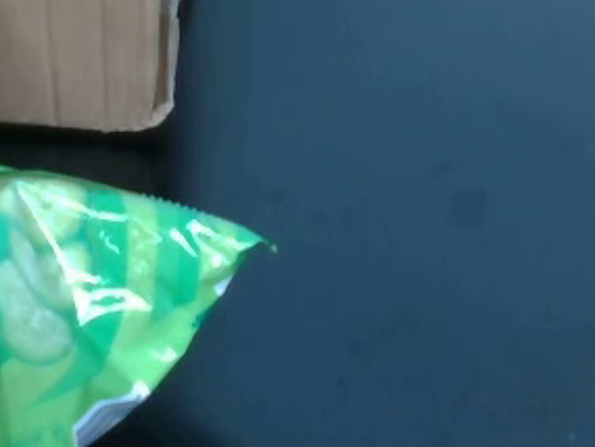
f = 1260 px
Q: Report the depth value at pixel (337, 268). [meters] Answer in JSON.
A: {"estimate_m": 0.438}
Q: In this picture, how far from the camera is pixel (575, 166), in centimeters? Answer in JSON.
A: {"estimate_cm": 49.8}
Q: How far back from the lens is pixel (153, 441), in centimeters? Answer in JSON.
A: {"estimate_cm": 37.0}
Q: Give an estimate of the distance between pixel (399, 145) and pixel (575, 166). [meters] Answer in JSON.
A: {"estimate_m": 0.069}
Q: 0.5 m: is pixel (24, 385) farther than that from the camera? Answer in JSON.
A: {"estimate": false}
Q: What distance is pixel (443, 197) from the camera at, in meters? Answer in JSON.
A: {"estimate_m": 0.475}
